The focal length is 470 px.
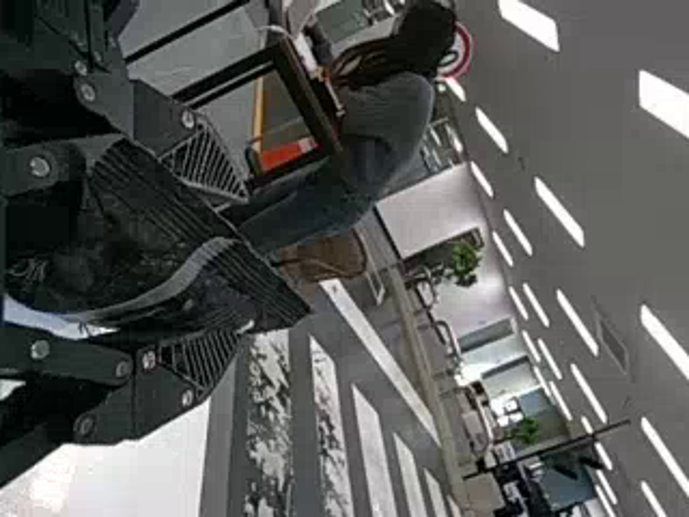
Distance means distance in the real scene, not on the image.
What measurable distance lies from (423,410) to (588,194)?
3418 millimetres

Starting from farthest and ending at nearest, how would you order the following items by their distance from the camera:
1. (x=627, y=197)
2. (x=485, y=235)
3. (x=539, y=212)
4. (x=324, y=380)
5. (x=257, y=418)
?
(x=485, y=235)
(x=539, y=212)
(x=627, y=197)
(x=324, y=380)
(x=257, y=418)

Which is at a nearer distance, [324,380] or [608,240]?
[324,380]

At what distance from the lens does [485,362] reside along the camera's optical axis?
963.3 cm

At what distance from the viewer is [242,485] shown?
1943 millimetres

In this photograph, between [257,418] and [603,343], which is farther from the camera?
[603,343]

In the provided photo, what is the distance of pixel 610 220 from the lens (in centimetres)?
435.3

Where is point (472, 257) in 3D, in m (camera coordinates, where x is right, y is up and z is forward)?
(2.653, 0.023, 9.430)

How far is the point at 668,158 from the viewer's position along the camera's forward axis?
299.2 cm

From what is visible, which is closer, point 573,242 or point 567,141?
point 567,141

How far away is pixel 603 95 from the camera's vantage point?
3590mm

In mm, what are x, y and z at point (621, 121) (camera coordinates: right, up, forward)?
(2190, 1087, 3468)

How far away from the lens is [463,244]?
30.952ft

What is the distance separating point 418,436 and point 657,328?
107.94 inches

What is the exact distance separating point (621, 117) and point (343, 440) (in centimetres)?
318.3

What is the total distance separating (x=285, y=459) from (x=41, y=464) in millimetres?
2094

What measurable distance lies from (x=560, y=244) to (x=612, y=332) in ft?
4.57

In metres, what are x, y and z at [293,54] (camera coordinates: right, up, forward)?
(-0.132, 0.546, 1.269)

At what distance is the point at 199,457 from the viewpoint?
560 mm

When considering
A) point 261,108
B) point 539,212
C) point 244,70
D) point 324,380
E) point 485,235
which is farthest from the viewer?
point 485,235

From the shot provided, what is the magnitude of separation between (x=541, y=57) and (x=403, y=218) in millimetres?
5176

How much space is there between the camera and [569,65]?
4.01 m

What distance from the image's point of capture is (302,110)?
4.435 feet
